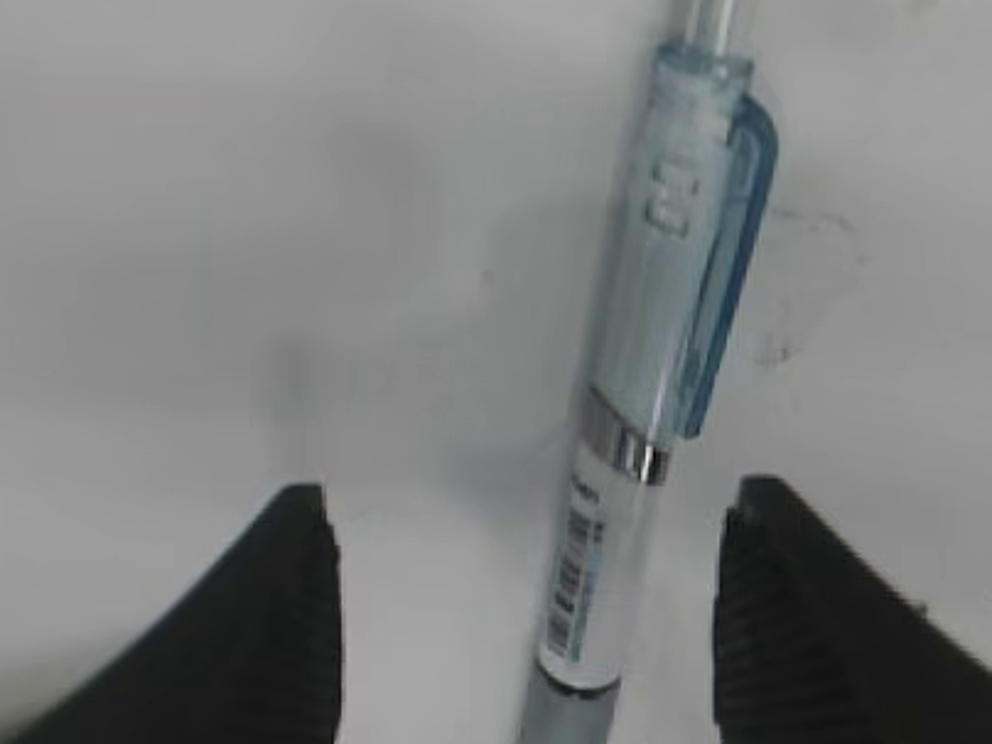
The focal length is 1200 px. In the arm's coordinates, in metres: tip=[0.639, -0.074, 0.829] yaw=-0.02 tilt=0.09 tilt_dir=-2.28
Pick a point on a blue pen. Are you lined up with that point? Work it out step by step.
Blue pen: at (629, 460)
Where the gripper would land: (531, 336)
Error right in the image ≈ 0.012 m
Error up in the image ≈ -0.012 m
Image right, in the arm's axes = (cos(yaw), sin(yaw)) = (cos(-0.02), sin(-0.02)) = (1.000, -0.020)
Image up, in the arm's axes = (-sin(yaw), cos(yaw)) = (0.020, 1.000)
Move = error right × image right + error up × image up = 0.012 × (1.000, -0.020) + (-0.012) × (0.020, 1.000) = (0.012, -0.012) m
Goal = tip + move = (0.639, -0.074) + (0.012, -0.012) = (0.651, -0.086) m
Distance to move = √(0.012² + (-0.012)²) = 0.017 m
Lined up (within 0.02 m)? 0.017 < 0.02, so yes
